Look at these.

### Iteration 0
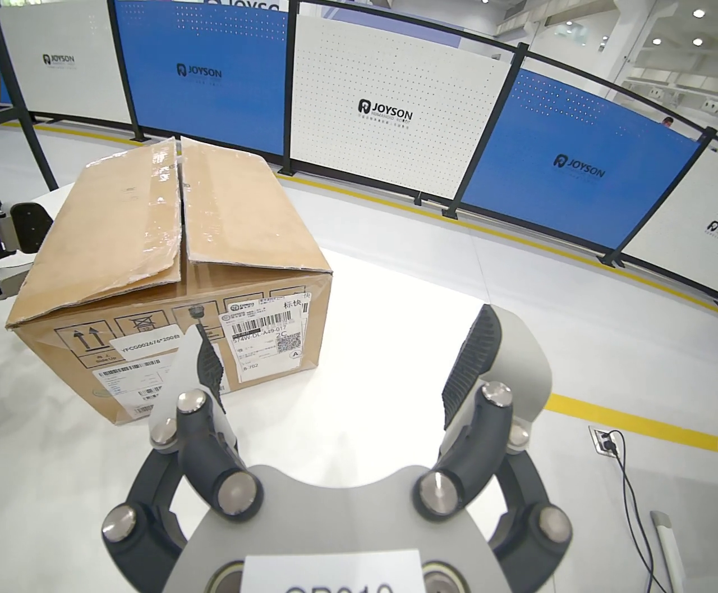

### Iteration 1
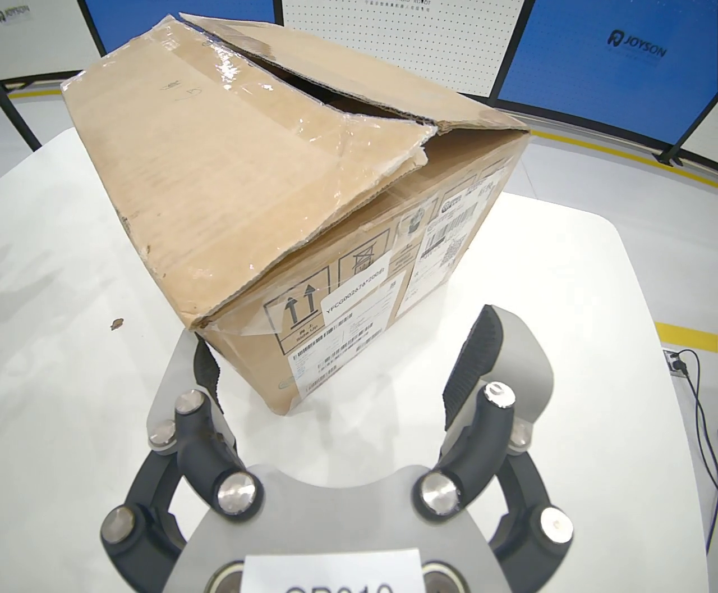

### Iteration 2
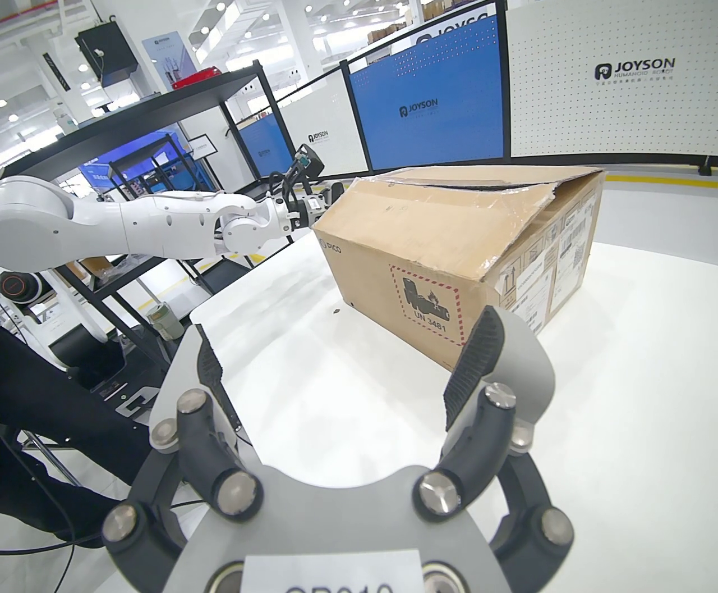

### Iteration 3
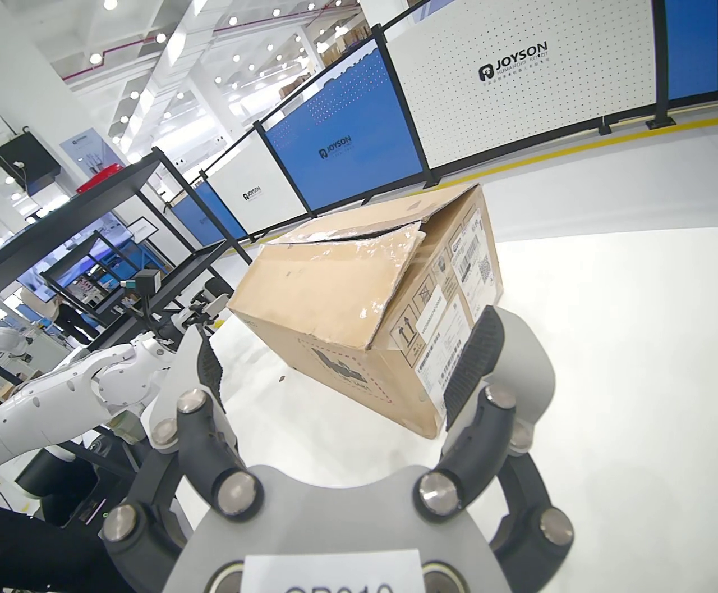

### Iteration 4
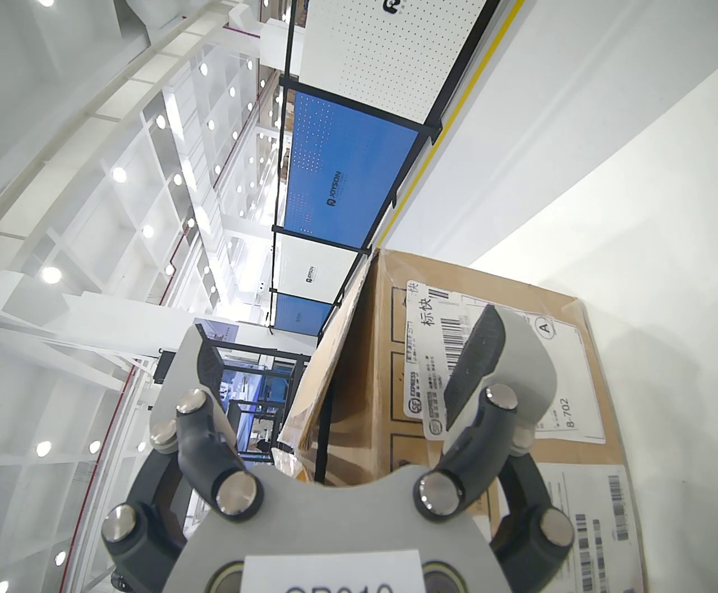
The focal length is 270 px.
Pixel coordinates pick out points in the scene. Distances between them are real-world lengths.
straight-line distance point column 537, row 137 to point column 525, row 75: 0.38 m.
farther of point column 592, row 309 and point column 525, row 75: Point column 525, row 75.
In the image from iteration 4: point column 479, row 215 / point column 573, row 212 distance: 1.28 m.
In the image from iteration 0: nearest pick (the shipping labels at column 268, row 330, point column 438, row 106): The shipping labels at column 268, row 330.
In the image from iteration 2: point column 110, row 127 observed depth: 0.66 m.
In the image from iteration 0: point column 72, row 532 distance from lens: 0.22 m.
